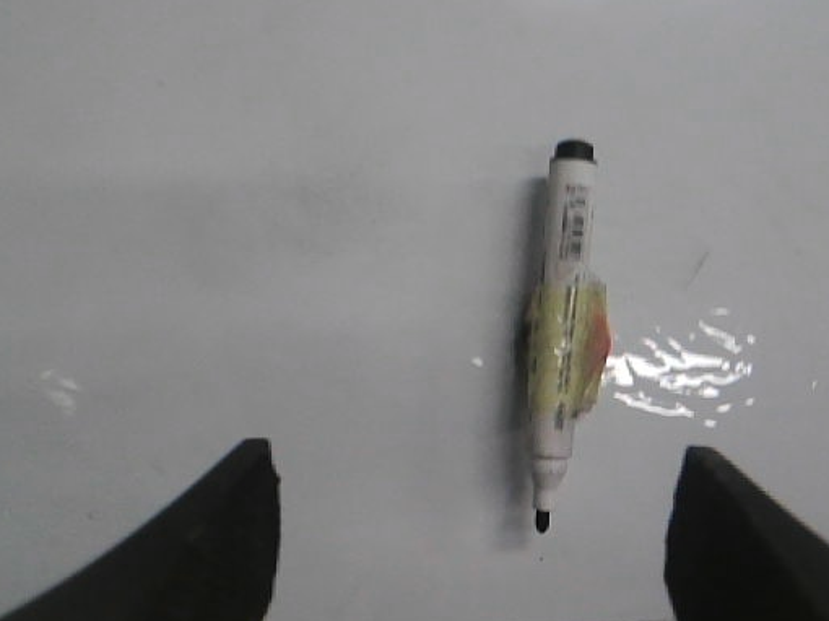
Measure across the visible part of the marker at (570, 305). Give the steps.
Actual size ≈ 10.6 cm
Endpoints: (566, 471), (574, 141)
Apparent size = √((574 - 566)² + (471 - 141)²) = 330 px
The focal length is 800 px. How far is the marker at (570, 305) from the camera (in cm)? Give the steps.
Distance from the camera = focal length · actual size / apparent size = 800 · 10.6 / 330 = 25.7 cm
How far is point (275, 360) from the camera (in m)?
0.28
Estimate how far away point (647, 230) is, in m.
0.29
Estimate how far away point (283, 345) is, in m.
0.28
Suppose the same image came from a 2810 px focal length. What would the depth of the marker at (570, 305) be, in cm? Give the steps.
Distance from the camera = focal length · actual size / apparent size = 2810 · 10.6 / 330 = 90.3 cm
